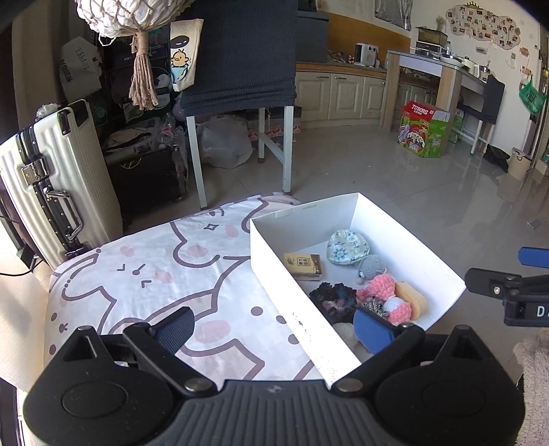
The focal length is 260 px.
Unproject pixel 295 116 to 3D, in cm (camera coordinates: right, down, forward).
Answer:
(12.9, -79.1, 136.7)

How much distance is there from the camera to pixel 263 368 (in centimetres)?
36.7

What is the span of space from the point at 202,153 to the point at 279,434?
4.220 ft

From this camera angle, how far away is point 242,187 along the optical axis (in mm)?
1096

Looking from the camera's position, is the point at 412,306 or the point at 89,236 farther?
the point at 89,236

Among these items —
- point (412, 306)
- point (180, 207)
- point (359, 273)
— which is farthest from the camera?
point (180, 207)

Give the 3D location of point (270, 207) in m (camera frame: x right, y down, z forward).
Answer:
(-0.008, -0.114, 0.676)

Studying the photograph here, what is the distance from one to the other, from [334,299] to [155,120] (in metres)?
1.158

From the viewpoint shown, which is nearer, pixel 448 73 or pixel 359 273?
pixel 359 273

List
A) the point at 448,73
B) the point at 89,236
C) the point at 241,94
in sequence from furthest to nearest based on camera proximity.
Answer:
the point at 448,73 → the point at 241,94 → the point at 89,236

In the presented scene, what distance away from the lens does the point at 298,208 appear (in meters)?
0.484

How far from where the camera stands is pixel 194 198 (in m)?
1.019

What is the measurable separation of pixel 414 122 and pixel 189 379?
1940mm

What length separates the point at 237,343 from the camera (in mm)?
399

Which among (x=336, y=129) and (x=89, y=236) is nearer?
(x=89, y=236)

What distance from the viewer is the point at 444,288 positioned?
0.387 metres

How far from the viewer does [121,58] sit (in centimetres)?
91.6

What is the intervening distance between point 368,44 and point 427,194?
1855 millimetres

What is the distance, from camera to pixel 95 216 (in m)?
0.537

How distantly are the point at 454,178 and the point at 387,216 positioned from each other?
1302mm

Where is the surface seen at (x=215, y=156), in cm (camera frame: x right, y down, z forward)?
(-28.7, -46.3, 118.1)

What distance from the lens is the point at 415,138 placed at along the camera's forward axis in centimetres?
147.1

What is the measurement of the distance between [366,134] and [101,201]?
1807 mm
